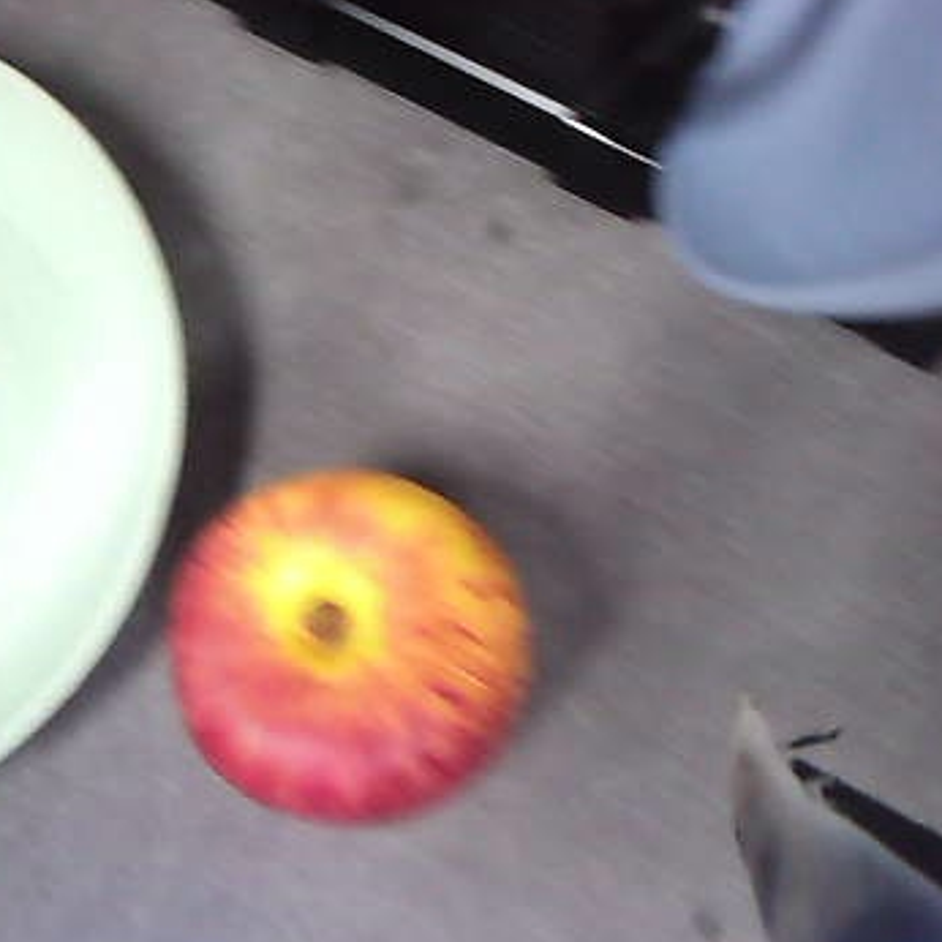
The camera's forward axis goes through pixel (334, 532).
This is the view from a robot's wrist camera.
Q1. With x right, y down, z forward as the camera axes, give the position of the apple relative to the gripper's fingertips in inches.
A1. (0.1, -0.4, 3.8)

